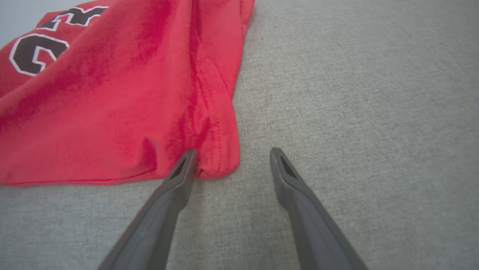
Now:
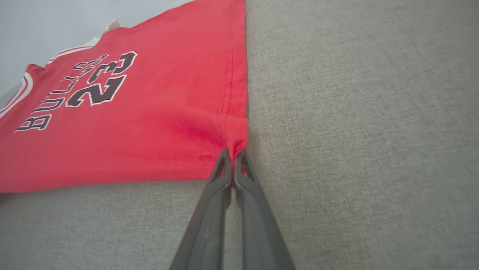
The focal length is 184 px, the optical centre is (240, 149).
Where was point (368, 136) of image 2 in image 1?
[408, 90]
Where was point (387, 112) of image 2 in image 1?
[418, 72]
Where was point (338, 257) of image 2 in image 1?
[407, 197]
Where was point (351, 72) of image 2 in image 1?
[377, 42]
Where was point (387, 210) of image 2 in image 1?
[441, 151]
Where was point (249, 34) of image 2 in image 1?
[267, 11]
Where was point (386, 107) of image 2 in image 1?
[417, 68]
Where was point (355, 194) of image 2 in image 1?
[410, 139]
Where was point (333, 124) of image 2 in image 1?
[374, 82]
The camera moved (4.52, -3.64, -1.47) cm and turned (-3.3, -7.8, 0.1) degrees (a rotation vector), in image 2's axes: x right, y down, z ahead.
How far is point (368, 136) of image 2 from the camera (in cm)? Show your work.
Same point in image 1: (408, 90)
Lens distortion: too large to triangulate
Depth by eye ≈ 11.3 cm
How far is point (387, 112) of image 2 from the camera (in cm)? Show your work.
Same point in image 1: (418, 72)
Lens distortion: too large to triangulate
Depth by eye ≈ 11.6 cm
